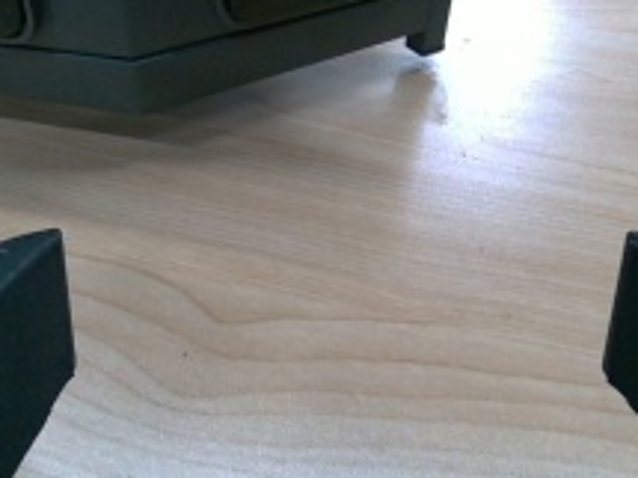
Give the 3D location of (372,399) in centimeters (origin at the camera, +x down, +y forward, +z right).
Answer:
(4.1, 16.9, 1.3)

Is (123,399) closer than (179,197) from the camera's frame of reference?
Yes

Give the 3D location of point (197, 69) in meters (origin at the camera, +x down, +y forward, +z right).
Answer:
(-0.057, 0.215, -0.041)

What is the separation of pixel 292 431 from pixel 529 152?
0.472 feet

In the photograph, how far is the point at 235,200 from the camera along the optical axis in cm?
21.9

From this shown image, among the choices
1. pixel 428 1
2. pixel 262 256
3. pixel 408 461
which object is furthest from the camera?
pixel 428 1

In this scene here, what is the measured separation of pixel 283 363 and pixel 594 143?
6.07 inches

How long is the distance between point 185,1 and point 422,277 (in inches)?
4.47

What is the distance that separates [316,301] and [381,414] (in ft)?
0.13

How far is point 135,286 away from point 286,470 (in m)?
0.07

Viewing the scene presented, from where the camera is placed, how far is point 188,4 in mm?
200

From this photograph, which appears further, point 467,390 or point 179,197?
point 179,197

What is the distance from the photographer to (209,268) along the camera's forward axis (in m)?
0.20

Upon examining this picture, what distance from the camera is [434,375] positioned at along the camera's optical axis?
0.17m

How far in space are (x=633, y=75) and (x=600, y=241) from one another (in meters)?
0.11

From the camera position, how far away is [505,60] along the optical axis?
0.29m

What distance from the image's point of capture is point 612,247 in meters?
0.21

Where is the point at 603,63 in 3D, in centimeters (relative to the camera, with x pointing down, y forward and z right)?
(-7.8, 29.3, 12.7)

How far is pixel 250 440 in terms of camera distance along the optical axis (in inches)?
6.23

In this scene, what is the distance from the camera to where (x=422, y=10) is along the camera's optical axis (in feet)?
0.86

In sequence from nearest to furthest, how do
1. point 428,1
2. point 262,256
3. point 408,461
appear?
point 408,461, point 262,256, point 428,1

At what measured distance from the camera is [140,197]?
0.22m
